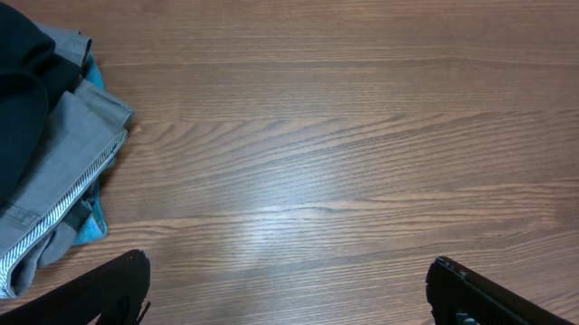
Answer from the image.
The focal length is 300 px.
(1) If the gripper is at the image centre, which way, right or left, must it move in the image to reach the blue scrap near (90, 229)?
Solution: left
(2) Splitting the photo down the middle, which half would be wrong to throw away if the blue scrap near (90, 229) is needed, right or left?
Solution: left
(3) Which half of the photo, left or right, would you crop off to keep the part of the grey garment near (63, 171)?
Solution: right
